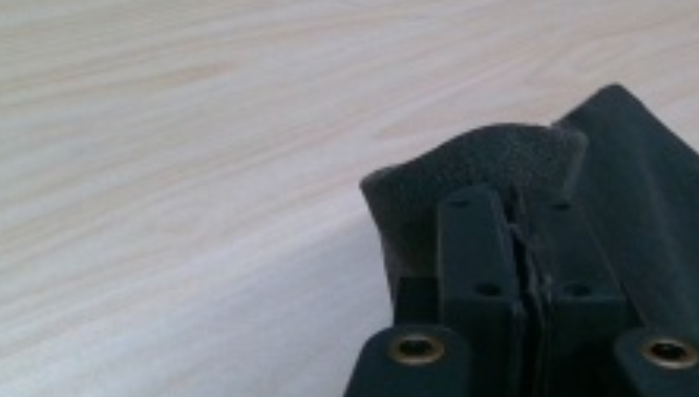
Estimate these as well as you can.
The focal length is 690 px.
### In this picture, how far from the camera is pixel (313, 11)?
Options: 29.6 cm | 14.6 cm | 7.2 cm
29.6 cm

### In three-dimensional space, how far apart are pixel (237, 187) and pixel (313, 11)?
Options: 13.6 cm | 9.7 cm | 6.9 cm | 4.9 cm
9.7 cm

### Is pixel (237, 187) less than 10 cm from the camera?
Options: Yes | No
No

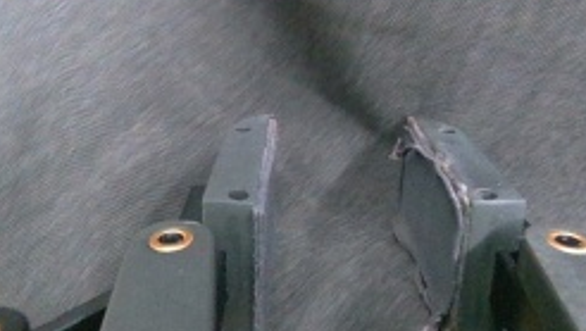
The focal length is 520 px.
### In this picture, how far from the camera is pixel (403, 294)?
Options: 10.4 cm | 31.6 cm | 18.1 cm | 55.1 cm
10.4 cm

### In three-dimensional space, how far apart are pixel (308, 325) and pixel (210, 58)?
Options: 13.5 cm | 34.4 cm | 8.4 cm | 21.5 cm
8.4 cm

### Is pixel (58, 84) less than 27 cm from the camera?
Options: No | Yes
Yes

